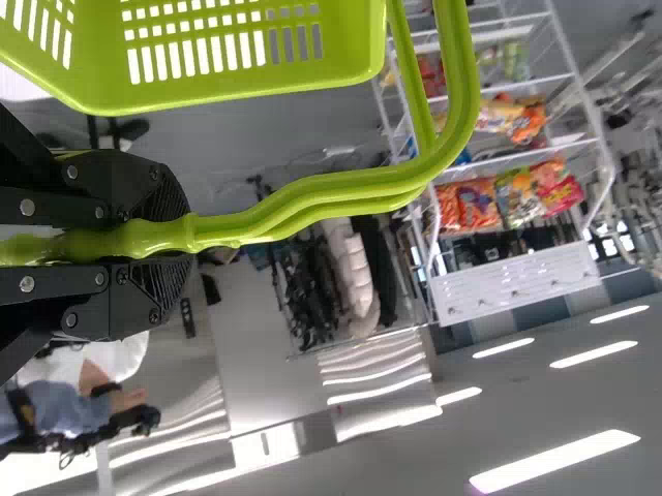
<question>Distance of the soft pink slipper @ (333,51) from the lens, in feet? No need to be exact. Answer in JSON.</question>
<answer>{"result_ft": null}</answer>
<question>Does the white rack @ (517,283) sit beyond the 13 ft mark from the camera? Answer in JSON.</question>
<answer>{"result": false}</answer>
